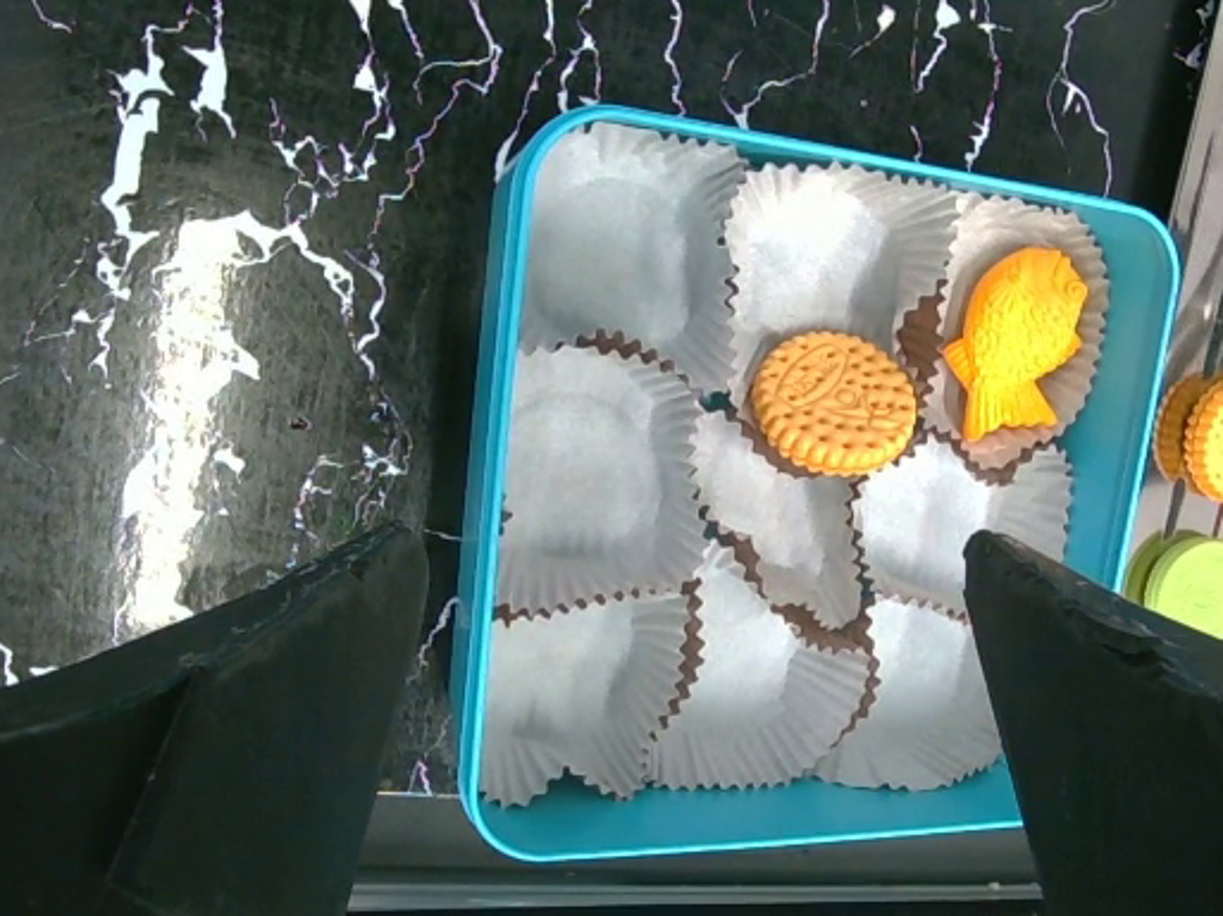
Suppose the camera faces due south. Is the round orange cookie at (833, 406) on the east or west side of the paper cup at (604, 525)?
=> west
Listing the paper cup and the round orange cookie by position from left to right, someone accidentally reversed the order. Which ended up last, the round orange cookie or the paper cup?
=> the paper cup
